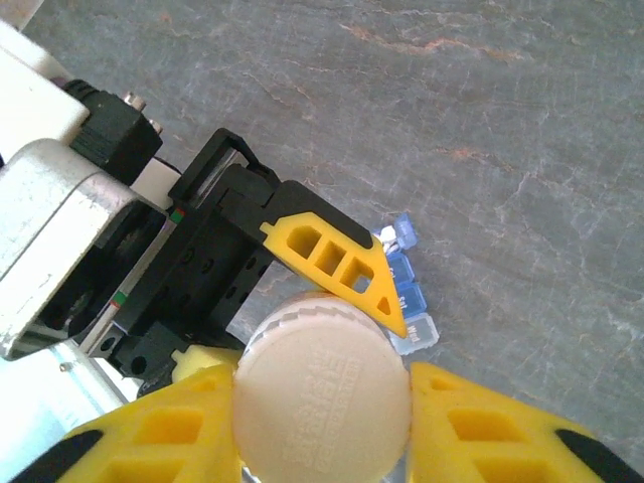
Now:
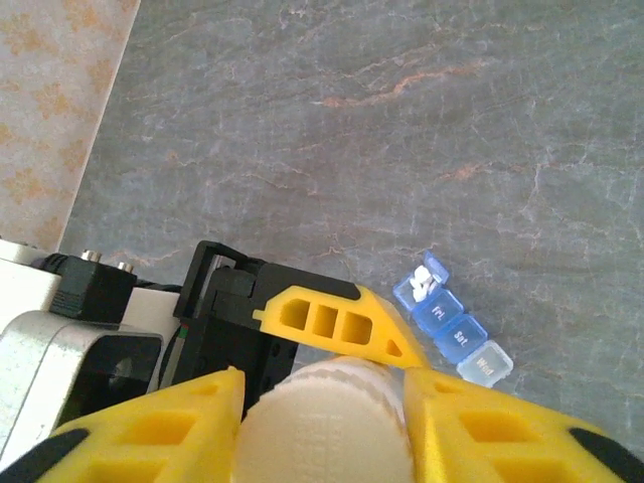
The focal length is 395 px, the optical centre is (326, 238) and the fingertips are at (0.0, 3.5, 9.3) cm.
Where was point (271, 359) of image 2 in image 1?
[243, 271]
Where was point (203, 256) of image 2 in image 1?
[220, 145]
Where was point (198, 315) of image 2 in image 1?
[200, 205]
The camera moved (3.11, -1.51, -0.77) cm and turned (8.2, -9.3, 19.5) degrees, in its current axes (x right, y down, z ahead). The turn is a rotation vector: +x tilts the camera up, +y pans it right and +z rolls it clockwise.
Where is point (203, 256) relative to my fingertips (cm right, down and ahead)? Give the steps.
In image 1: (220, 145)
Lens distortion: small
Without the rotation = (220, 145) rotated by (-8.2, 9.3, -19.5) degrees = (272, 232)
Shift in x = 272 - 203 = 69 px
Pixels from centre = 272 - 326 = -54 px
Depth = (focal length * move right - pixels from centre * move ahead) / shift = (395 * 3.11 - (-54) * (-0.77)) / 69 = (1228.45 - 41.58) / 69 = 1186.87 / 69 = 17.2 cm
Right of the camera = (x - centre x) * depth / focal length = (203 - 326) * 17.2 / 395 = -5.4 cm
Down from the camera = (y - centre y) * depth / focal length = (256 - 238) * 17.2 / 395 = 0.8 cm
From the fingertips = (right, down, depth) - fingertips = (-5.4, 0.8, 17.2) - (0.0, 3.5, 9.3) = (-5.4, -2.7, 7.9) cm
Between the fingers? no
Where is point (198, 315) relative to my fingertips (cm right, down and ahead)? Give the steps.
In image 1: (200, 205)
Lens distortion: small
Without the rotation = (200, 205) rotated by (-8.2, 9.3, -19.5) degrees = (272, 293)
Shift in x = 272 - 198 = 74 px
Pixels from centre = 272 - 326 = -54 px
Depth = (focal length * move right - pixels from centre * move ahead) / shift = (395 * 3.11 - (-54) * (-0.77)) / 74 = (1228.45 - 41.58) / 74 = 1186.87 / 74 = 16.0 cm
Right of the camera = (x - centre x) * depth / focal length = (198 - 326) * 16.0 / 395 = -5.2 cm
Down from the camera = (y - centre y) * depth / focal length = (315 - 238) * 16.0 / 395 = 3.1 cm
From the fingertips = (right, down, depth) - fingertips = (-5.2, 3.1, 16.0) - (0.0, 3.5, 9.3) = (-5.2, -0.4, 6.7) cm
Between the fingers? no
